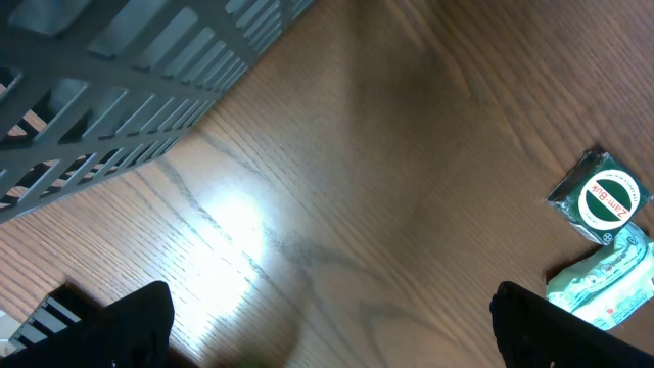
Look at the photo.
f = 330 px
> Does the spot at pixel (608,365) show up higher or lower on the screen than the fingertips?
Lower.
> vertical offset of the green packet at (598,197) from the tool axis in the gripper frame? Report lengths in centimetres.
6.9 cm down.
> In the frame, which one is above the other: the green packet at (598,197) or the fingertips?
The green packet at (598,197).
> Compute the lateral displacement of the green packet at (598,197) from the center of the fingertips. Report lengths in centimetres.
24.4 cm right.
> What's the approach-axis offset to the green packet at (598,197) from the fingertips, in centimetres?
19.2 cm.
